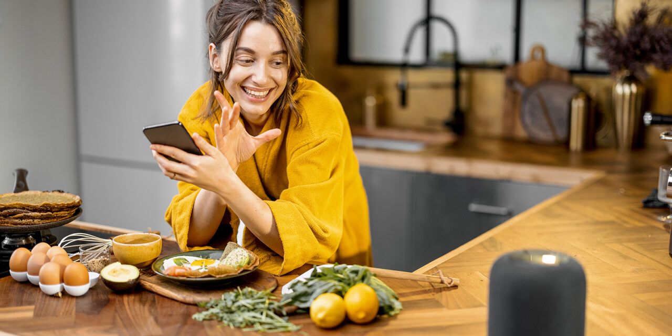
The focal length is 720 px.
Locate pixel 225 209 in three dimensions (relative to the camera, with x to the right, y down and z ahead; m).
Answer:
(-0.28, 0.10, 1.80)

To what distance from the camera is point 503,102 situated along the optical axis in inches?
145

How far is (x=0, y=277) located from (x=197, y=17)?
6.78 ft

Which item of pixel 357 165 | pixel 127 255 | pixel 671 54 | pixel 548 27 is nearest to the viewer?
pixel 127 255

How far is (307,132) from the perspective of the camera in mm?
1854

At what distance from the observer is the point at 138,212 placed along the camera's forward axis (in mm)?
3836

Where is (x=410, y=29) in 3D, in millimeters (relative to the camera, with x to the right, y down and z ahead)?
(405, -752, 3887)

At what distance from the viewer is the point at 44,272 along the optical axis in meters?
1.44

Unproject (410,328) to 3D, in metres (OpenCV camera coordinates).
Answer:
(0.14, 0.29, 1.31)

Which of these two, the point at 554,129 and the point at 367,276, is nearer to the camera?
the point at 367,276

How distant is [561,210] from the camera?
229cm

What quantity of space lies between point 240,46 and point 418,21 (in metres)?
2.31

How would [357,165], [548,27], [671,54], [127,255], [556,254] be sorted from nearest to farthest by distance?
[556,254]
[127,255]
[357,165]
[671,54]
[548,27]

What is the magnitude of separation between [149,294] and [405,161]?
190 centimetres

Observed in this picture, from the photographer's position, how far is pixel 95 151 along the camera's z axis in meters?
3.93

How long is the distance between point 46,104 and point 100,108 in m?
0.27

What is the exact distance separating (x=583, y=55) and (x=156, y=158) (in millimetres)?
2610

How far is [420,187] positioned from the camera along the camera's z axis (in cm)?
318

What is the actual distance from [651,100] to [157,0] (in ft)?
7.91

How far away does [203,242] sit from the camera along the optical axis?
6.01ft

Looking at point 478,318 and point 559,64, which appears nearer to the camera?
point 478,318

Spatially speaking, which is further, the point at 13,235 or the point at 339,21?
the point at 339,21

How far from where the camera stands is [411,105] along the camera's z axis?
3973 mm
